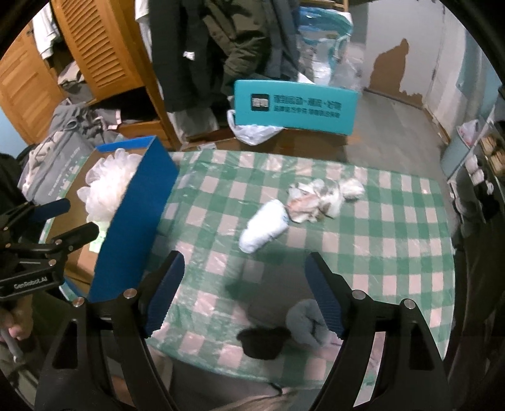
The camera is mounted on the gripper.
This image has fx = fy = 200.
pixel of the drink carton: No drink carton visible
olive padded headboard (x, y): Olive padded headboard not visible
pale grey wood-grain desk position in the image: Not in the image
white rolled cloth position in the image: x=264, y=226
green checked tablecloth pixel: x=395, y=253
